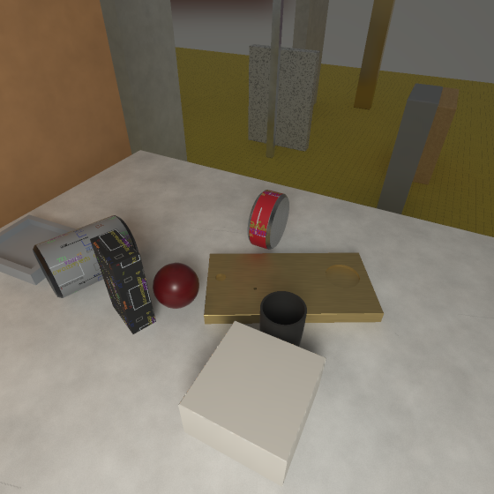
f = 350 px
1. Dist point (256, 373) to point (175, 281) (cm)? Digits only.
15.0
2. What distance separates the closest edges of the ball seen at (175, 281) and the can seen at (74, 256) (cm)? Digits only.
5.2
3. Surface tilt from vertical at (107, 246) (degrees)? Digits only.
90
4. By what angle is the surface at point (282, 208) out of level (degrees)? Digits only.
89
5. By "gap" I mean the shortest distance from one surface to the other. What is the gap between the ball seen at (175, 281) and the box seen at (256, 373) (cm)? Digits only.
7.6
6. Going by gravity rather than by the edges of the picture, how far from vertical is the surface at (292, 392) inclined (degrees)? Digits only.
90
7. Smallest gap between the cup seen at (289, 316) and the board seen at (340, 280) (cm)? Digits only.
0.6
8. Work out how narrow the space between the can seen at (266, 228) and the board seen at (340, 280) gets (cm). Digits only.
0.9
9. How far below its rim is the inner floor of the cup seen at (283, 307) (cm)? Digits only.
5.4
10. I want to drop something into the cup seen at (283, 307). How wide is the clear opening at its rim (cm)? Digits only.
4.4
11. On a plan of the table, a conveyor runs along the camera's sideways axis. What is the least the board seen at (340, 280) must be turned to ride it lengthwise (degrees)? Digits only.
1
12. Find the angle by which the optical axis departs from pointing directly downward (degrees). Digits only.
51
